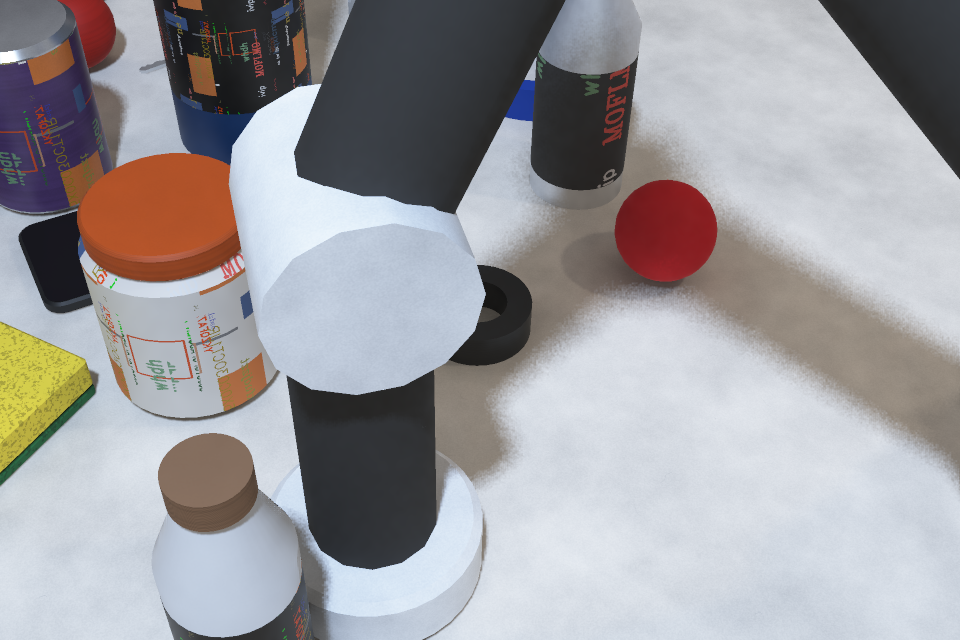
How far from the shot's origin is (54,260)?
0.646 m

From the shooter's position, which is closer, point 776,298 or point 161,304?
point 161,304

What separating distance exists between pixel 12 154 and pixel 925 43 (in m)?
0.518

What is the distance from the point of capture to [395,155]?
335 millimetres

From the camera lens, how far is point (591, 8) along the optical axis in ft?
2.019

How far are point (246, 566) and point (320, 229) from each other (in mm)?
119

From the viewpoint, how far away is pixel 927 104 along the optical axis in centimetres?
32.0

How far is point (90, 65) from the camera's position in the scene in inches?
31.00

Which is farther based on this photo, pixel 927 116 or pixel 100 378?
pixel 100 378

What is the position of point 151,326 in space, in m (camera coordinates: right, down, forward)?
(-0.150, 0.003, 0.524)

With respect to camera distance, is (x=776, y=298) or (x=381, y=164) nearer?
(x=381, y=164)

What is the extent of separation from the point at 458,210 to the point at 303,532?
10.62 inches

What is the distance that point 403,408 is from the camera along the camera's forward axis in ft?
1.354

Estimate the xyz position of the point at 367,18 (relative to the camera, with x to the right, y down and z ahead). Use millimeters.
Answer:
(-32, -85, 323)

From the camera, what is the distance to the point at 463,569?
0.478 metres

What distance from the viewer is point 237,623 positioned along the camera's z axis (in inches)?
15.22

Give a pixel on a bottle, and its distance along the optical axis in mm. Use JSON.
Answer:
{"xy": [226, 549], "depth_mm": 372}

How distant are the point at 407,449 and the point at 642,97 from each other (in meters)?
0.433
